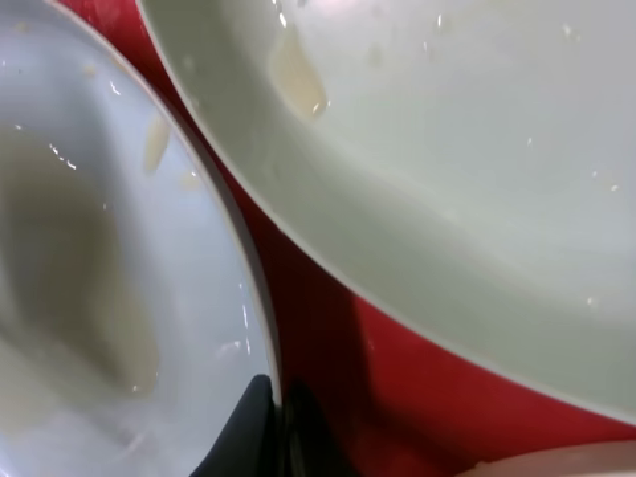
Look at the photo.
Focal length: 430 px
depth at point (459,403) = 9.1 cm
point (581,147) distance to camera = 7.4 cm
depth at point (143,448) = 11.1 cm
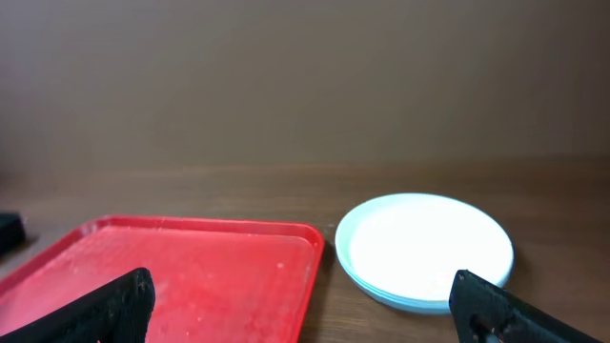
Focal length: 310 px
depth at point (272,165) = 66.0 cm
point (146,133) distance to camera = 69.6 cm
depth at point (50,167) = 81.7 cm
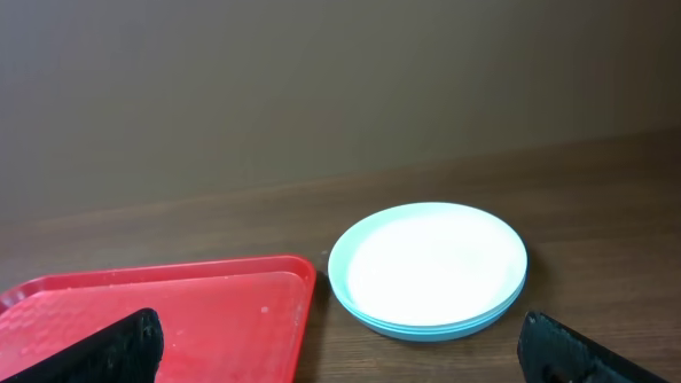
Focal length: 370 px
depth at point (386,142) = 59.0 cm
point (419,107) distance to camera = 55.8 cm
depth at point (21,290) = 46.2 cm
